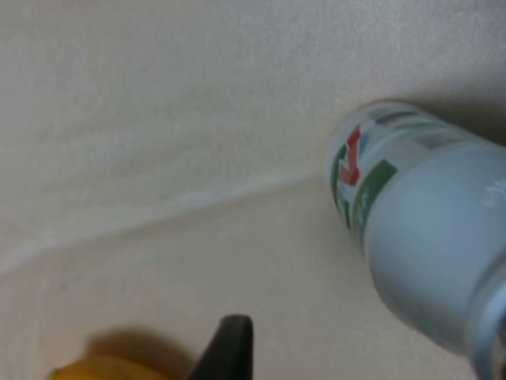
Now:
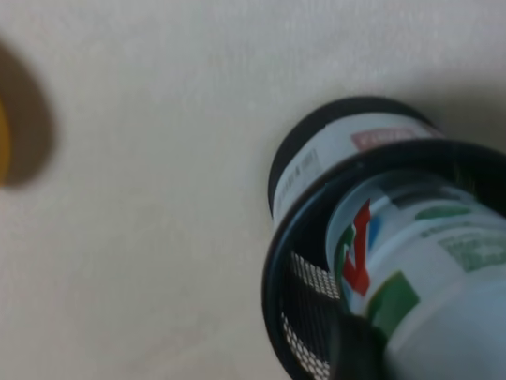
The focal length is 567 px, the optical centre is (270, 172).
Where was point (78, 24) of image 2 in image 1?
out of view
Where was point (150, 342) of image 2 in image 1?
out of view
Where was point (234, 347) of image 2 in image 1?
out of view
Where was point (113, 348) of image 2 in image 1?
out of view
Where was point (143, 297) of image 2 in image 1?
out of view
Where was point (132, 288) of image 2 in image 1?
out of view
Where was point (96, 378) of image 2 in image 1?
out of view
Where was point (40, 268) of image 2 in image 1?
out of view
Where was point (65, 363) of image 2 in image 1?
out of view
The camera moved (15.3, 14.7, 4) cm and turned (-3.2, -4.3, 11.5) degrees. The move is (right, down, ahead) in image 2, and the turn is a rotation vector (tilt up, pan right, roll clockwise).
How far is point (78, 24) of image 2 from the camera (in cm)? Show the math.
Match in image 1: out of view, so can't triangulate
Estimated depth ≈ 22.8 cm
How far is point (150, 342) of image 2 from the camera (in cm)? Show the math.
Match in image 1: out of view, so can't triangulate
Estimated depth ≈ 27.3 cm
